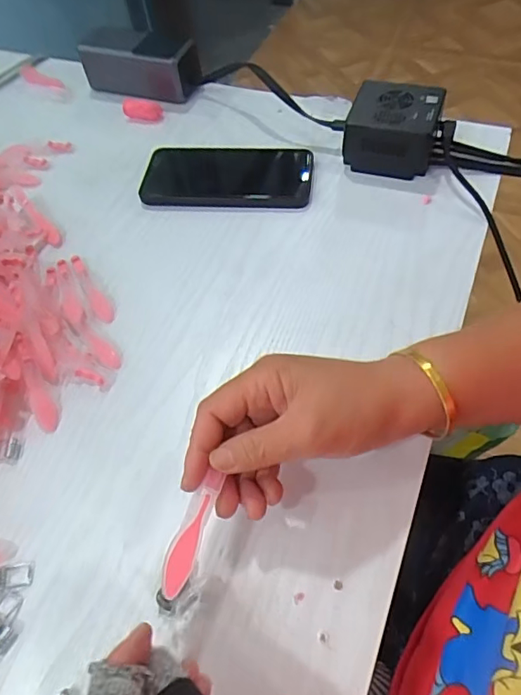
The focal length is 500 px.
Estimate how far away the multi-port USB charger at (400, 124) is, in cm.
47.0
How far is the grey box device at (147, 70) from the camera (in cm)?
58.6
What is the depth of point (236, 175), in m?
0.481
